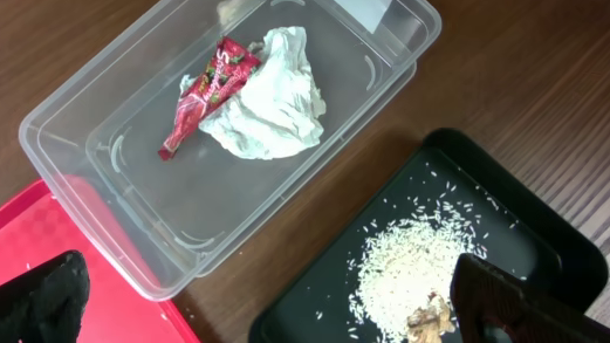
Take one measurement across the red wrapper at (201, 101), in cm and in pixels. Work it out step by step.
Real span ≈ 13.6 cm
Edge pixels: (160, 156), (243, 47)
Apparent span = √((243 − 160)² + (156 − 47)²) = 137 px
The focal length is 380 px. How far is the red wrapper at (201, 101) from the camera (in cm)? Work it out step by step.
Distance from the camera = focal length × real span ÷ apparent span = 380 × 13.6 ÷ 137 = 37.7 cm
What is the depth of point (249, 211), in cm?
37.8
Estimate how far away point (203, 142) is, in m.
0.40
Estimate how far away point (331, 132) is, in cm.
39.6
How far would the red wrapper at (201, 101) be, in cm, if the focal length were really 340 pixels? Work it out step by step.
Distance from the camera = focal length × real span ÷ apparent span = 340 × 13.6 ÷ 137 = 33.8 cm
